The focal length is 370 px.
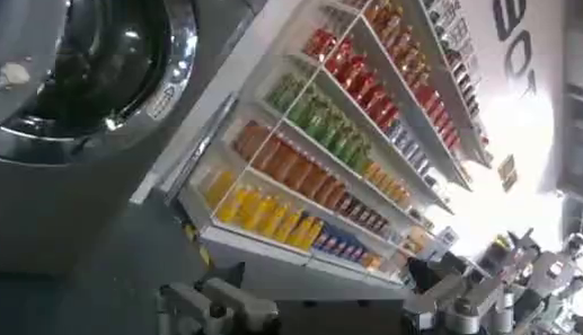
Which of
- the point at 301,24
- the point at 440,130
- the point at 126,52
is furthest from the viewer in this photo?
the point at 440,130

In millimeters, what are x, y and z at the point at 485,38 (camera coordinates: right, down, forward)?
(1502, -994, 2821)

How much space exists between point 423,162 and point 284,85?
169.3 cm

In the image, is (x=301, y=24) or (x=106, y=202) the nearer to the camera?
(x=106, y=202)

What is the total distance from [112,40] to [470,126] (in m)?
2.65

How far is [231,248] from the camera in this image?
1986mm

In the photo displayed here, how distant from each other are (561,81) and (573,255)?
212.6 centimetres

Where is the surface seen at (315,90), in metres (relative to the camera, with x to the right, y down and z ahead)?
(0.120, -0.382, 1.878)

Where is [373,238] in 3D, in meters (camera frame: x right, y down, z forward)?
(0.707, 0.608, 3.154)

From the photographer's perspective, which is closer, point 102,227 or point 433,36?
point 102,227

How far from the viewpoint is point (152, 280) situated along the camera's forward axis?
4.387 ft

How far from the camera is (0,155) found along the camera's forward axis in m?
0.76

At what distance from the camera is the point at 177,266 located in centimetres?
151.2

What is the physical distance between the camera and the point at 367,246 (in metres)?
3.14

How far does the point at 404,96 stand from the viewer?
224.6 cm

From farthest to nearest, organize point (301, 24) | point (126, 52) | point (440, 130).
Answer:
point (440, 130) → point (301, 24) → point (126, 52)

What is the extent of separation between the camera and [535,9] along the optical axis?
9.876ft

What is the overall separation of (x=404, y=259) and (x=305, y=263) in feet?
5.25

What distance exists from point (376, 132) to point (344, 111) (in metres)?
0.30

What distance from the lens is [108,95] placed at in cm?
87.9

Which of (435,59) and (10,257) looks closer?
(10,257)

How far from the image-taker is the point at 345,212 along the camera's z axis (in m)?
2.63

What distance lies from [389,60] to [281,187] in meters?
0.88
